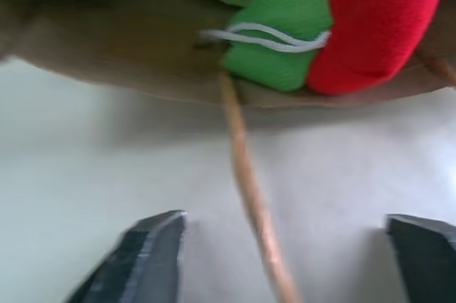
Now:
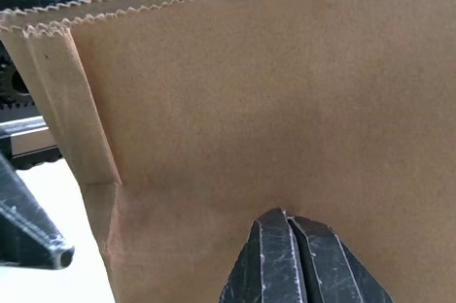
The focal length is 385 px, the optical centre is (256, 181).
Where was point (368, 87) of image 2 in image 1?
out of view
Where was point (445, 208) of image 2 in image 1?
out of view
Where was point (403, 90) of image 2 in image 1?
out of view
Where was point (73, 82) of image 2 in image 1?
out of view
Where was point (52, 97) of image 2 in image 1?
out of view
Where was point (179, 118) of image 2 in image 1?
out of view
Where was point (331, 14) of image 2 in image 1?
out of view
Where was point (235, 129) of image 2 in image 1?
out of view
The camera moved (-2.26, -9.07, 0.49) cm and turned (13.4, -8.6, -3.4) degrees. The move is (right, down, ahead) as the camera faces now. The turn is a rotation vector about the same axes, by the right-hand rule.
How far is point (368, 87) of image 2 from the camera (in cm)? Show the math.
Same point in image 1: out of view, so can't triangulate
Depth by eye ≈ 9.5 cm
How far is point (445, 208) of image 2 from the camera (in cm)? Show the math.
Same point in image 1: out of view, so can't triangulate
Depth by eye ≈ 10.6 cm
